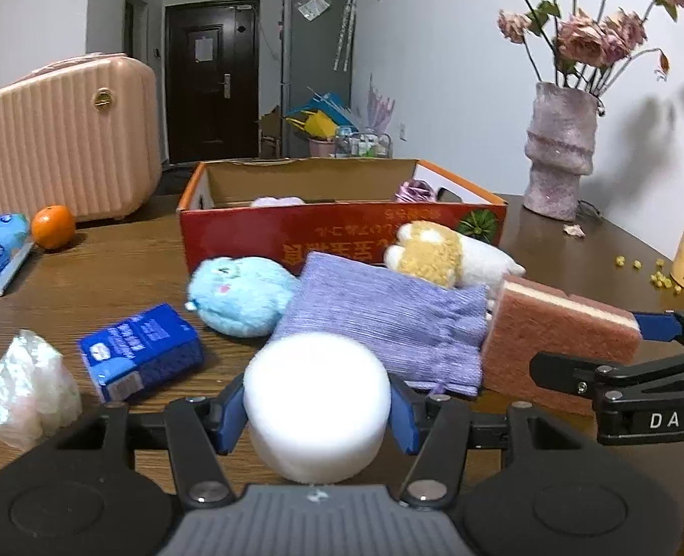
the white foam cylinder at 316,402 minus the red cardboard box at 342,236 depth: -0.223 m
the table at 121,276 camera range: 0.336 m
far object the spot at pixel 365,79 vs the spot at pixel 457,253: the spot at pixel 365,79
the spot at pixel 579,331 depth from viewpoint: 0.190 m
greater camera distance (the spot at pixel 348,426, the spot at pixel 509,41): the spot at pixel 509,41
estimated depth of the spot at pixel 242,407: 0.122 m
